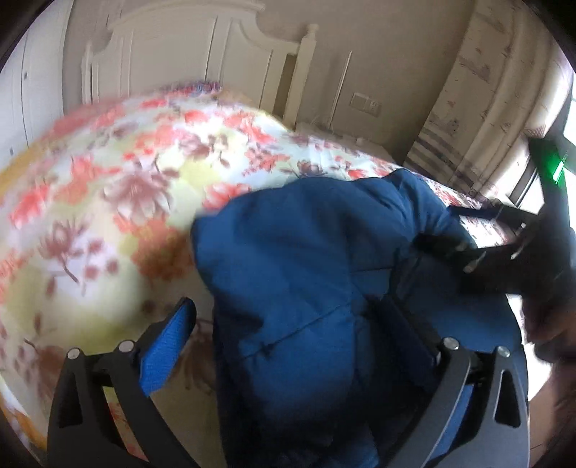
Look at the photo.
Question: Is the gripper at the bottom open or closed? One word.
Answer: Open

Question: Give the depth of the point at <413, 197> relative to the camera. I need it in inches.
Answer: about 7.8 inches

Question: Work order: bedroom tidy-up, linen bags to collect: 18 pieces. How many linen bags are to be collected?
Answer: The work order lists 18 pieces to collect.

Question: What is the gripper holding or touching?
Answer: A dark, shiny, bag-like item

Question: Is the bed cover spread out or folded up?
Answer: The bed cover is spread out over the bed.

Question: So how far away from us is the point at <102, 239> in this picture (inches)?
Answer: about 5.3 inches

